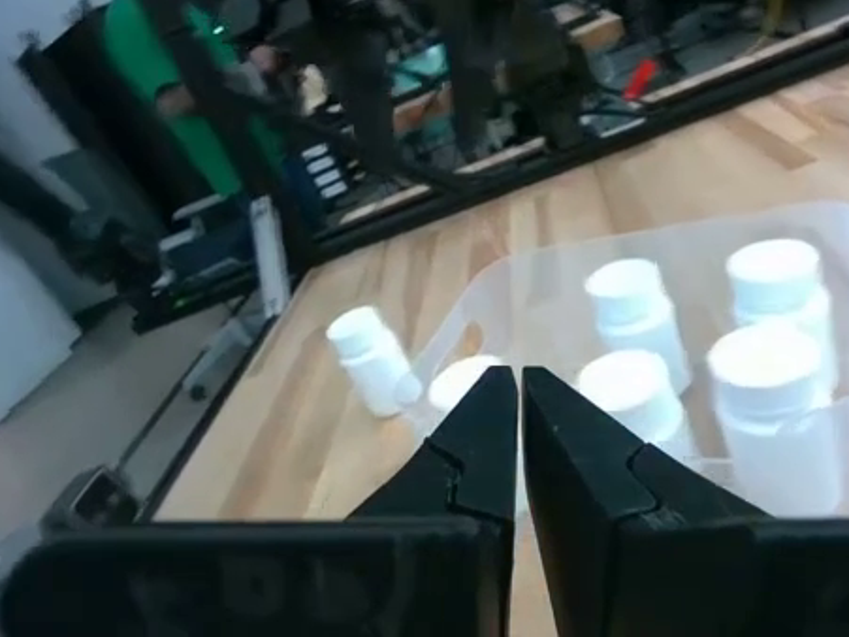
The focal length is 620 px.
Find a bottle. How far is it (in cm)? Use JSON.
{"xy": [765, 360], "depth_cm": 22.4}
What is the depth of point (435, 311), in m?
0.548
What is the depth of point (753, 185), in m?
0.508
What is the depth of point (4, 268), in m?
3.813
